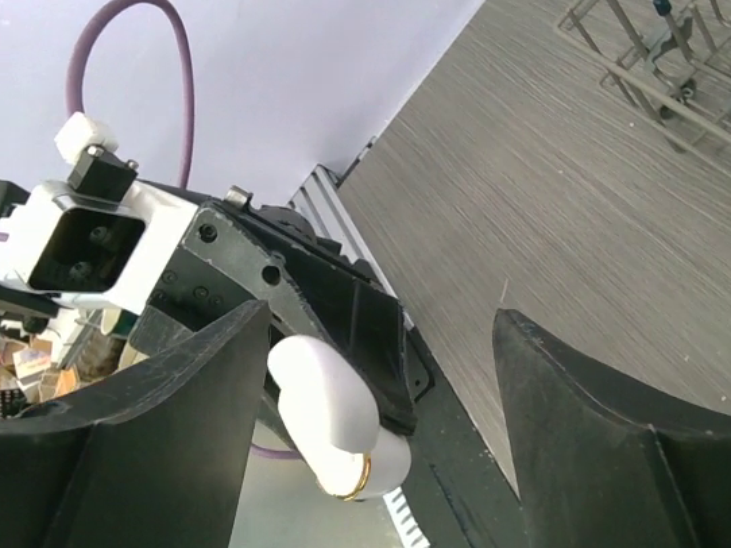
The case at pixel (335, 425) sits 6 in from the camera.
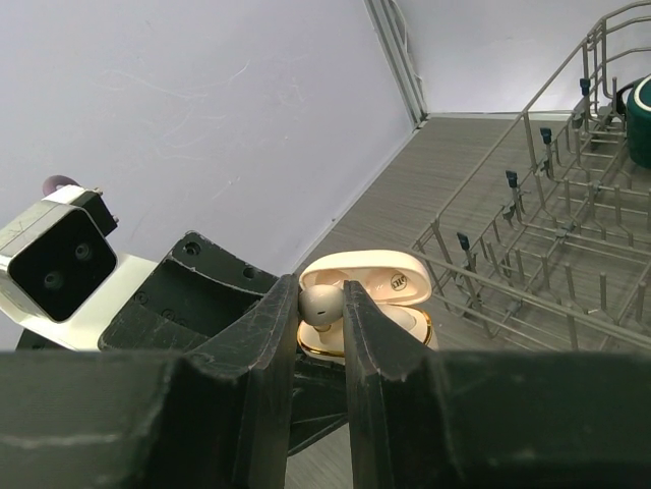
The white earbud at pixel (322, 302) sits 6 in from the camera.
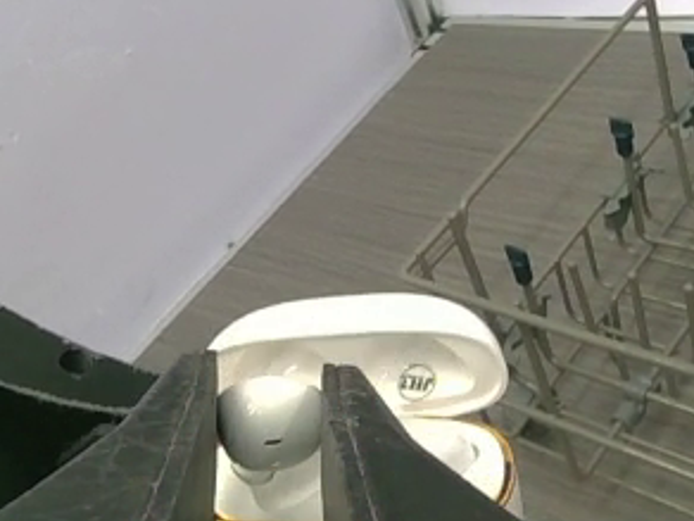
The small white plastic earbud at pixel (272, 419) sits 6 in from the camera.
